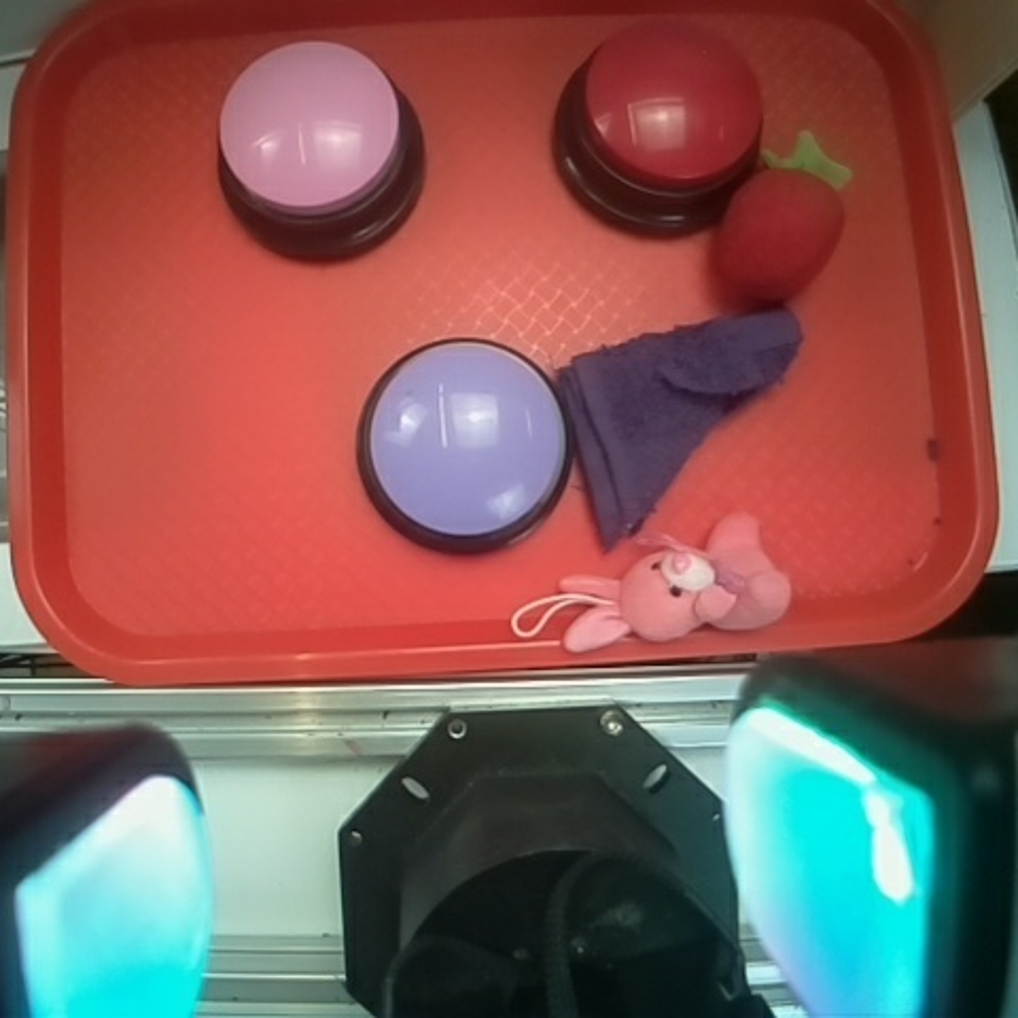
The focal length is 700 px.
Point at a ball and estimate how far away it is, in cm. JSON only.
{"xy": [777, 236], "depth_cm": 26.2}
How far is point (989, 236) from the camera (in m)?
0.31
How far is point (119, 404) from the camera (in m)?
0.29
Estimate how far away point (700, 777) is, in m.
0.28
